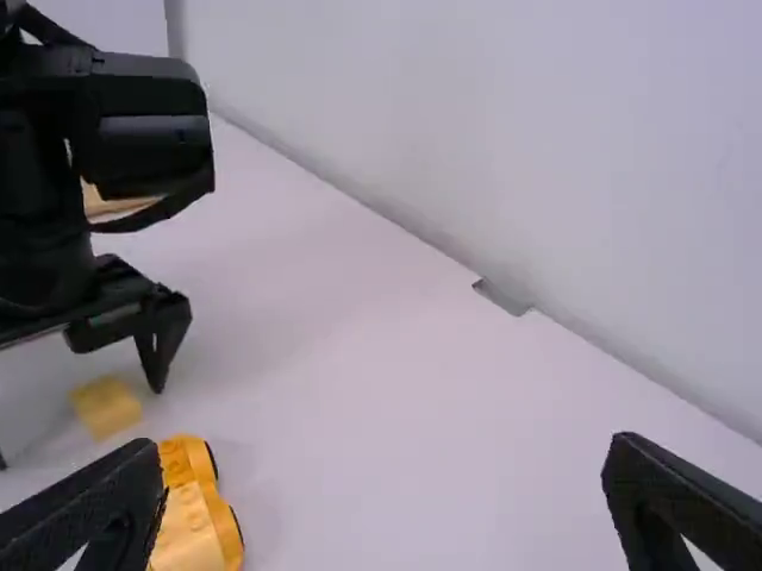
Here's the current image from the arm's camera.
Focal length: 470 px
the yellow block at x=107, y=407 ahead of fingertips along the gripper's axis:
17 centimeters
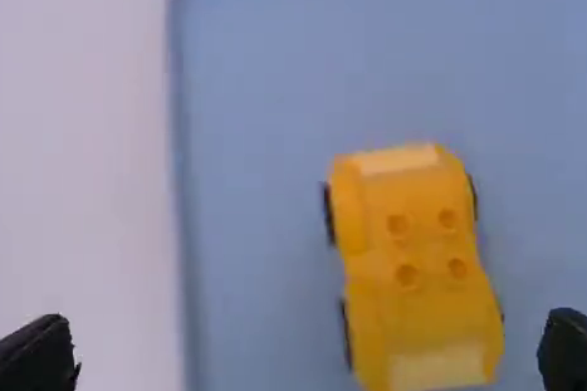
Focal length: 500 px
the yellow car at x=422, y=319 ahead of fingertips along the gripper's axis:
4 centimeters
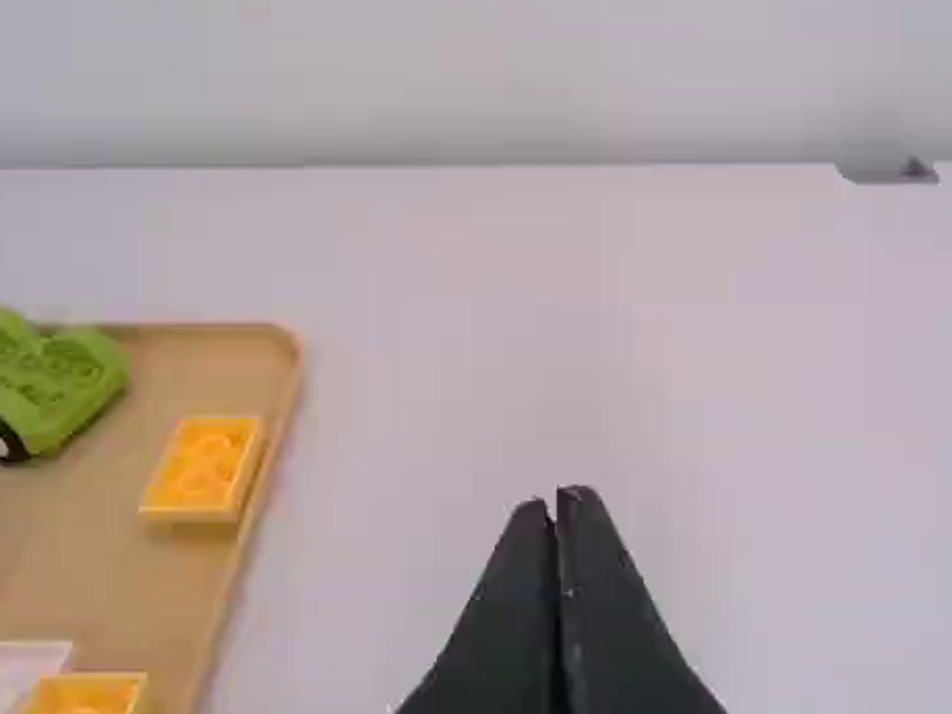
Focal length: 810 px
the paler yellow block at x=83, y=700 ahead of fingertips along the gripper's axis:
8 centimeters
